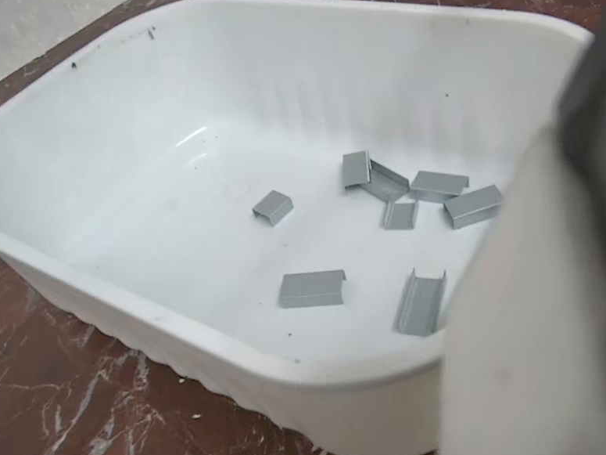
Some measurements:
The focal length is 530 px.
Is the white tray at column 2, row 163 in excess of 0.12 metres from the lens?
yes
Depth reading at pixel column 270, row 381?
around 0.116 metres
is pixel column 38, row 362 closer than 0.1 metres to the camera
no
